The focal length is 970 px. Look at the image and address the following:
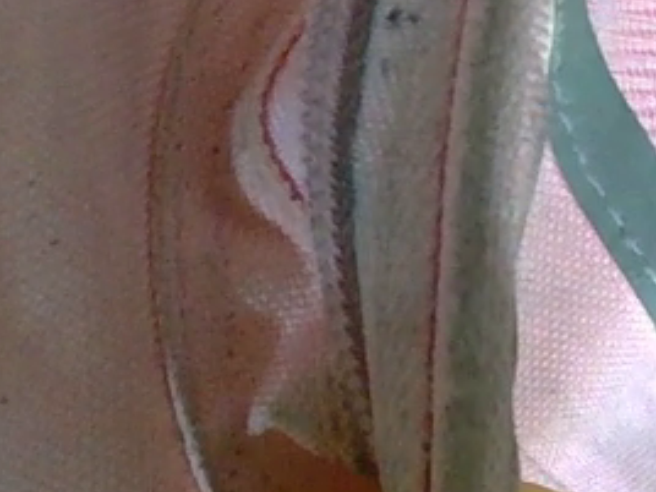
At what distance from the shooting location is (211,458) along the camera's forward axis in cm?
9.3

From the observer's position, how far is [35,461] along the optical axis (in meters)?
0.095

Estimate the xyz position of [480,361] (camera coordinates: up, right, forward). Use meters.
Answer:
(-0.008, 0.011, 0.069)

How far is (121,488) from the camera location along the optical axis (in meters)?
0.097

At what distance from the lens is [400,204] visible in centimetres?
7.2

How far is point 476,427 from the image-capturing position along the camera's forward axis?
7.0 cm

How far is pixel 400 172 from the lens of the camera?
7.2 cm

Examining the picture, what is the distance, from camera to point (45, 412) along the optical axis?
0.096 m

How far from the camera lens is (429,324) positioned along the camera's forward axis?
0.071 m

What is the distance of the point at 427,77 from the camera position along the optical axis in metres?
0.071

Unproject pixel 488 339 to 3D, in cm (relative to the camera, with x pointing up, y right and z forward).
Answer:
(-0.7, 1.2, 6.9)

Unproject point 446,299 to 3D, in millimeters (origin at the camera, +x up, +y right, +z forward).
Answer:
(-4, 9, 70)
